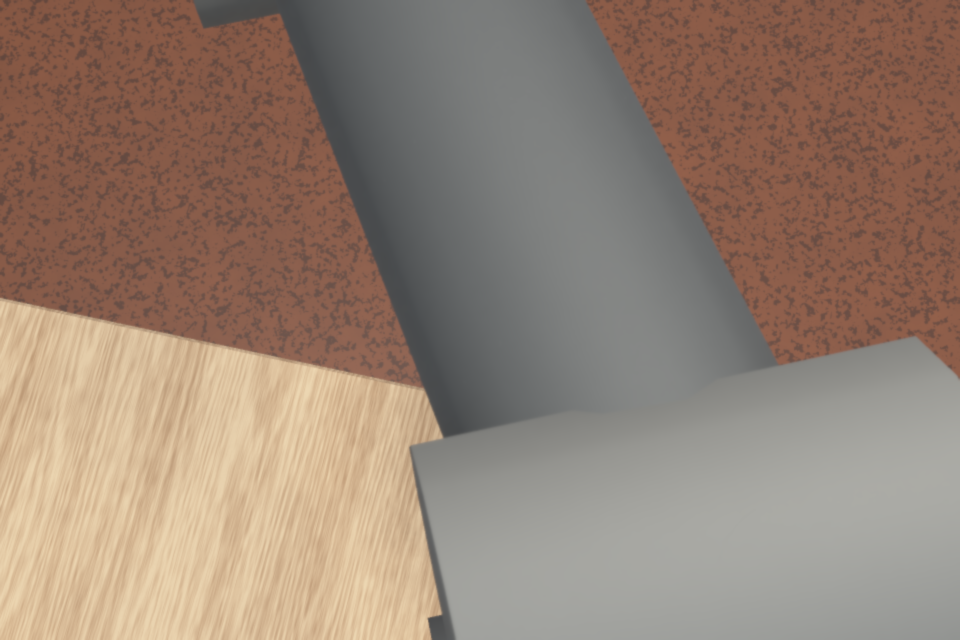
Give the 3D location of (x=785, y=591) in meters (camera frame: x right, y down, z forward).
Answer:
(0.050, 0.044, 0.290)

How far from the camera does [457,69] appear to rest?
1.214 ft

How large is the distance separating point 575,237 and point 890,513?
0.084 metres

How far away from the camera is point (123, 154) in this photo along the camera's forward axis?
1.675m

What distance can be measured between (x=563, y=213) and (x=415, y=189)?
0.035 m

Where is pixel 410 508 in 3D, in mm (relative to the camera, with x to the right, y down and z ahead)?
(-33, 91, 863)

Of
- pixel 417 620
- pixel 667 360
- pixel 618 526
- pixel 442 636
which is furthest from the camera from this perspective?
pixel 417 620

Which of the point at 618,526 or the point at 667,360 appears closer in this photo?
the point at 618,526

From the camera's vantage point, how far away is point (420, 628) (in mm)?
845

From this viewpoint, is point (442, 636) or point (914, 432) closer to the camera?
point (914, 432)

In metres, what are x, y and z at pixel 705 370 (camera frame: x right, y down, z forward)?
(0.041, 0.009, 0.326)

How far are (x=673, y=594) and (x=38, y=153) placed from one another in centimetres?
146.9

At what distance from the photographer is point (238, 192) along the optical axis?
1664 mm

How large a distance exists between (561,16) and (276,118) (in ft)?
4.351

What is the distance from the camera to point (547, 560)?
29.2 cm

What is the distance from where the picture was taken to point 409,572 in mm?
853

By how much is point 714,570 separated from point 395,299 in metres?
0.110

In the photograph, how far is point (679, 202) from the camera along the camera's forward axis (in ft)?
1.186

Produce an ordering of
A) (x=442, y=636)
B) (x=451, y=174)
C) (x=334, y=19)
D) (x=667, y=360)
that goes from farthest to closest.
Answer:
(x=442, y=636), (x=334, y=19), (x=451, y=174), (x=667, y=360)

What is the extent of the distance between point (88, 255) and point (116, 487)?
2.662 ft

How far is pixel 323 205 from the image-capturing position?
166.0 cm

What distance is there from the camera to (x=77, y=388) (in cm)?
88.1

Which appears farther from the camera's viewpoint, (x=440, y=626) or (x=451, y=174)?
(x=440, y=626)
